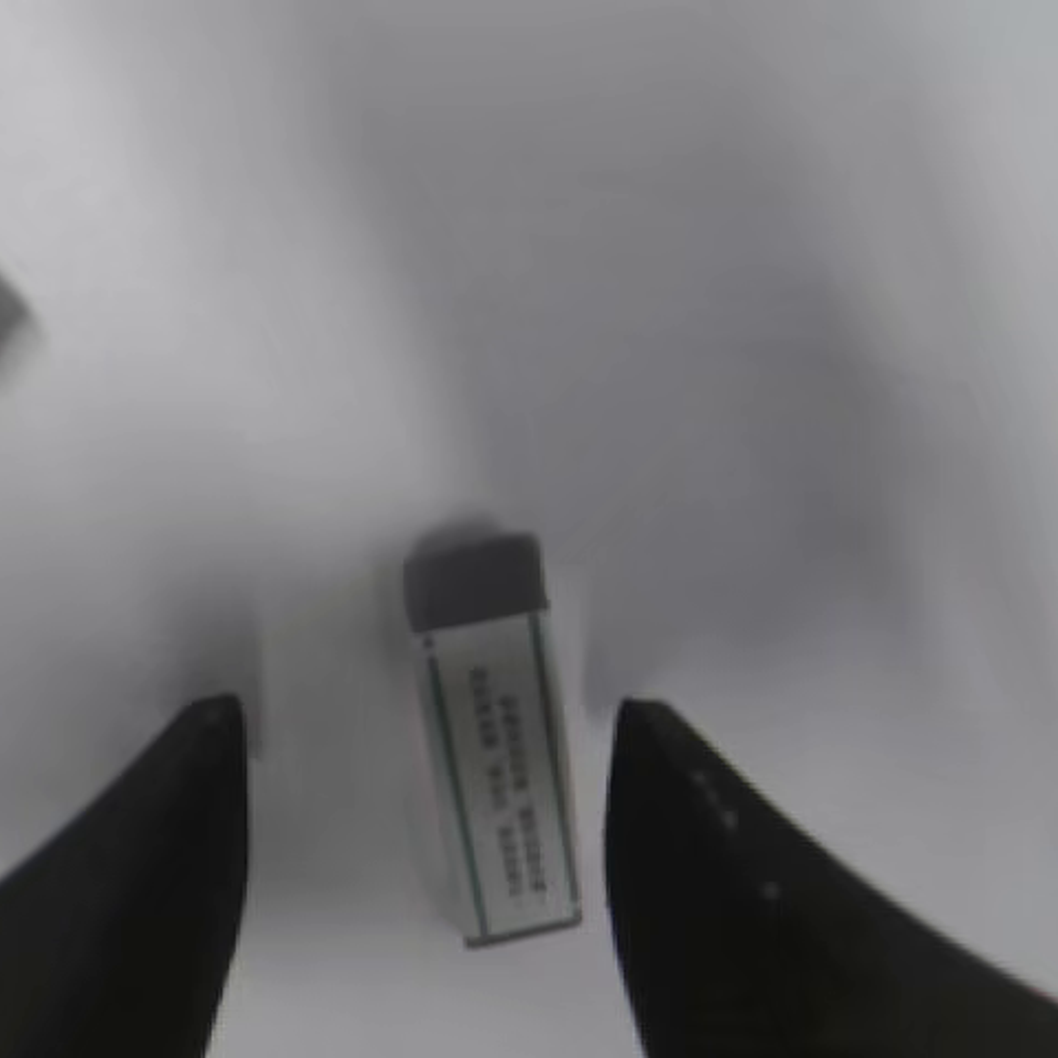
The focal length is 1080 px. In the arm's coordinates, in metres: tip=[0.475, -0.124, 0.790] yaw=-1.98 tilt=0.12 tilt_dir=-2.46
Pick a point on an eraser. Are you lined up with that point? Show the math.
Eraser: at (492, 739)
Where the gripper would land: (415, 740)
Error right in the picture: about 0.010 m
Error up in the picture: about 0.000 m
Picture right, in the arm's axes = (cos(yaw), sin(yaw)) = (cos(-1.98), sin(-1.98)) = (-0.398, -0.917)
Picture up, in the arm's axes = (-sin(yaw), cos(yaw)) = (0.917, -0.398)
Move = error right * picture right + error up * picture up = 0.010 * (-0.398, -0.917) + 0.000 * (0.917, -0.398) = (-0.004, -0.009) m
Target = tip + move = (0.475, -0.124) + (-0.004, -0.009) = (0.471, -0.133) m
Length of the move = sqrt((-0.004)^2 + (-0.009)^2) = 0.010 m
Lined up (within 0.02 m)? 0.010 < 0.02, so yes
